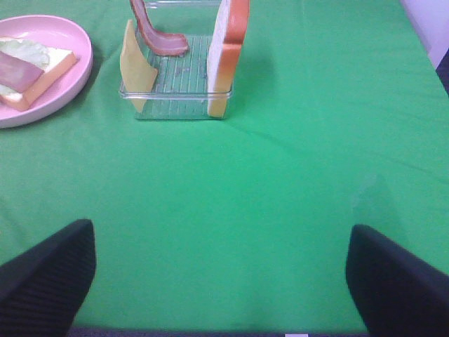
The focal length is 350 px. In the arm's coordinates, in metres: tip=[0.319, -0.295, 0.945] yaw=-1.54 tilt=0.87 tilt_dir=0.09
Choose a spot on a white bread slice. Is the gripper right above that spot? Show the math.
White bread slice: at (231, 24)
Going straight down, the gripper lands at: (236, 311)
Error right in the image ≈ 0.003 m
Error up in the image ≈ 0.250 m
Image right, in the arm's axes = (cos(yaw), sin(yaw)) = (cos(-1.54), sin(-1.54)) = (0.031, -1.000)
Image up, in the arm's axes = (-sin(yaw), cos(yaw)) = (1.000, 0.031)
Move = error right · image right + error up · image up = 0.003 · (0.031, -1.000) + 0.250 · (1.000, 0.031) = (0.250, 0.005) m
Target = tip + move = (0.319, -0.295) + (0.250, 0.005) = (0.569, -0.290) m
Distance to move = √(0.250² + 0.005²) = 0.250 m
Lined up (within 0.02 m)? 0.250 ≥ 0.02, so no
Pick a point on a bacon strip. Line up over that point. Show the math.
Bacon strip: at (165, 45)
Going straight down, the gripper lands at: (236, 311)
Error right in the image ≈ -0.095 m
Error up in the image ≈ 0.359 m
Image right, in the arm's axes = (cos(yaw), sin(yaw)) = (cos(-1.54), sin(-1.54)) = (0.031, -1.000)
Image up, in the arm's axes = (-sin(yaw), cos(yaw)) = (1.000, 0.031)
Move = error right · image right + error up · image up = -0.095 · (0.031, -1.000) + 0.359 · (1.000, 0.031) = (0.356, 0.106) m
Target = tip + move = (0.319, -0.295) + (0.356, 0.106) = (0.675, -0.189) m
Distance to move = √(0.356² + 0.106²) = 0.371 m
Lined up before the move (within 0.02 m)? 0.371 ≥ 0.02, so no
